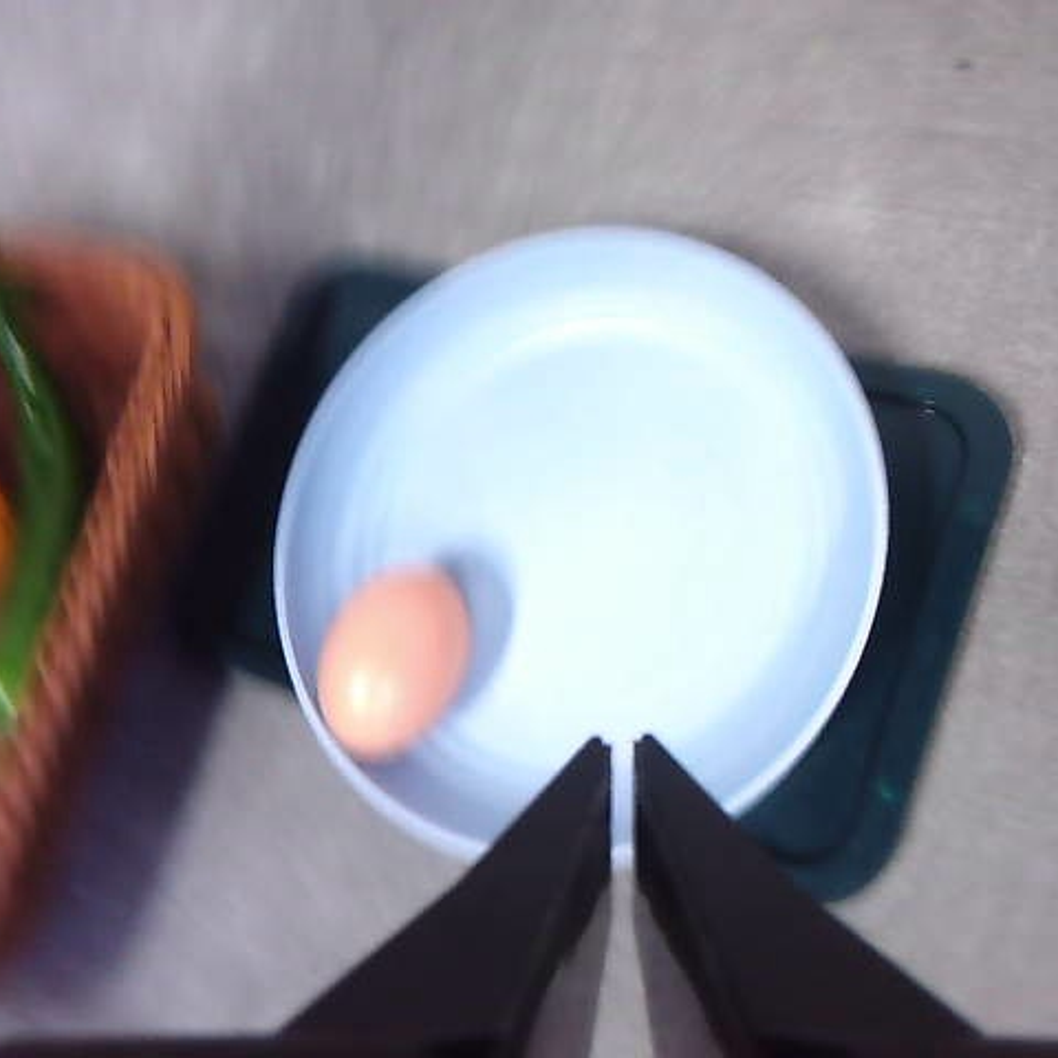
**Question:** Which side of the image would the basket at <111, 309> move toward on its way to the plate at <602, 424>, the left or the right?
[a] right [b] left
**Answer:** [a]

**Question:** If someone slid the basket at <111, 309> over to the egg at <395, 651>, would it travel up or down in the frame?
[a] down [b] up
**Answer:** [a]

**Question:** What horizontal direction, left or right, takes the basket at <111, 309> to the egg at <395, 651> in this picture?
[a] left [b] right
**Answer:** [b]

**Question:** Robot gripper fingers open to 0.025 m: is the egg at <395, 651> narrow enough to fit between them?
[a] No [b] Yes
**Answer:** [a]

